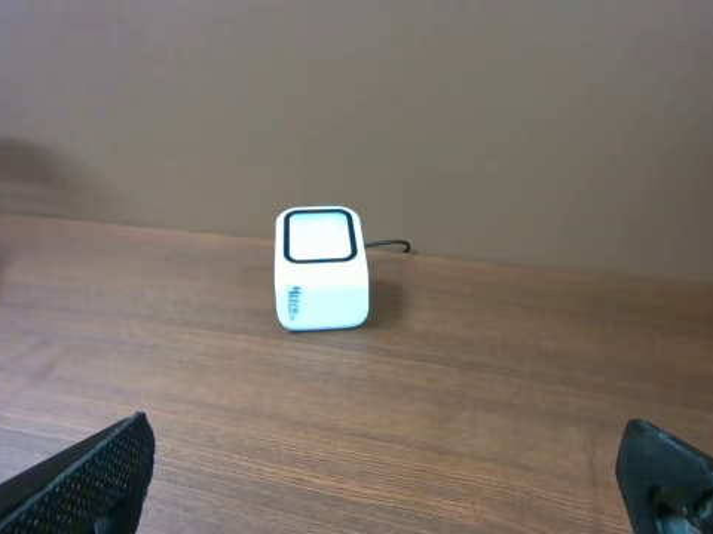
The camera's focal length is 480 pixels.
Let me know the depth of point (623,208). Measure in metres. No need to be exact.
Looks like 0.55 m.
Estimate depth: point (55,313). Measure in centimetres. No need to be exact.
That's 52 cm.
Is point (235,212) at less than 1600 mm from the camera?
yes
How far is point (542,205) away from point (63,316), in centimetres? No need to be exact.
55 cm or so.
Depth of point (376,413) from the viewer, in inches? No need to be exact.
The camera is 15 in from point (376,413).
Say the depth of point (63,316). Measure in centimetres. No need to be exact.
Looks like 51 cm.
